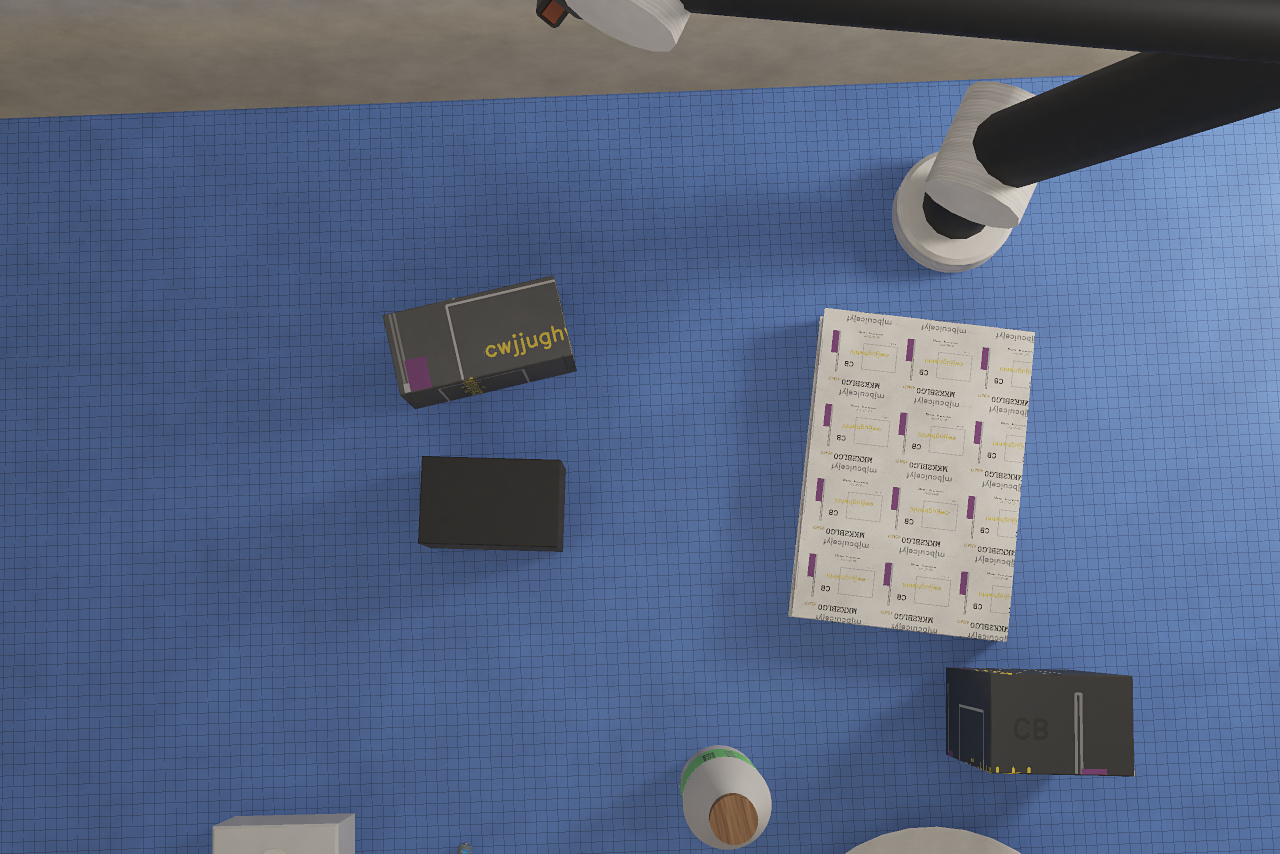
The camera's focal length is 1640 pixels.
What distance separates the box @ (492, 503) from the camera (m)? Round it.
About 1.2 meters.
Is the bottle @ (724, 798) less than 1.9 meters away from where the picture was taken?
Yes
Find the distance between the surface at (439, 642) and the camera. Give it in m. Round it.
It's about 1.3 meters away.
